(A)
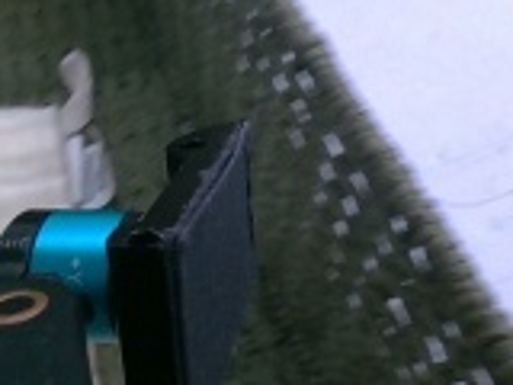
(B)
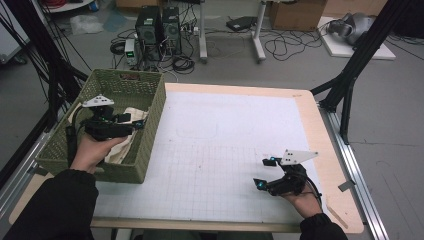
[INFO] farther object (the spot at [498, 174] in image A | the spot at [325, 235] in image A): the spot at [498, 174] in image A
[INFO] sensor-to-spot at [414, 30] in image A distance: 13.4 in
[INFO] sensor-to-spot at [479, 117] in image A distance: 12.3 in
